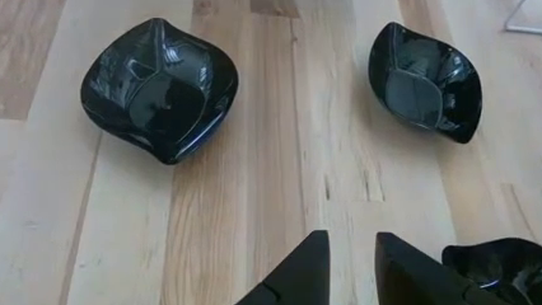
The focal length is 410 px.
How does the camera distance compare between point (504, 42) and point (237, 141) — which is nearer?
point (237, 141)

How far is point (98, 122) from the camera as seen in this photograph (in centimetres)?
24.6

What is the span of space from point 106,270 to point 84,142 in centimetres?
8.1

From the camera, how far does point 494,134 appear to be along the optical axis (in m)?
0.301

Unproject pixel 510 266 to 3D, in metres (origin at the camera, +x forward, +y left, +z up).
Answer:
(0.219, -0.136, -0.065)

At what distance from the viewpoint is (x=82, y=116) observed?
26.9 centimetres

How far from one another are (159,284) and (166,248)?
0.064ft

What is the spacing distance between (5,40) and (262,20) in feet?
0.575

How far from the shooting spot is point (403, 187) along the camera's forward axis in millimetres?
267

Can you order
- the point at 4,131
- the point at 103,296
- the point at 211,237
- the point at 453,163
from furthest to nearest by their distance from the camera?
the point at 453,163
the point at 4,131
the point at 211,237
the point at 103,296

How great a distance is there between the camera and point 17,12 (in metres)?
0.309

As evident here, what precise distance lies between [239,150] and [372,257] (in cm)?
10.6

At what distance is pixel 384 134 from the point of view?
28.9 cm

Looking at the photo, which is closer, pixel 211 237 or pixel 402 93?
pixel 211 237

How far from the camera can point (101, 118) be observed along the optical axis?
24.6 centimetres

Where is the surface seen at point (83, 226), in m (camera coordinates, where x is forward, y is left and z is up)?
(0.232, 0.101, -0.041)

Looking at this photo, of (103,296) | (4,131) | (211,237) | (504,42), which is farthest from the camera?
(504,42)

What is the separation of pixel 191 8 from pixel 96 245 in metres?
0.195

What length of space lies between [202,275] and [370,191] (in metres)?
0.116

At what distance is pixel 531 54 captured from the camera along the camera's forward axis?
0.356m

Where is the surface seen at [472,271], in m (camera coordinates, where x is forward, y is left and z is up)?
(0.218, -0.113, -0.067)

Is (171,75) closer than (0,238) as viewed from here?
No

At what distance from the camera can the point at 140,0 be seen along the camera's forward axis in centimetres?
33.0
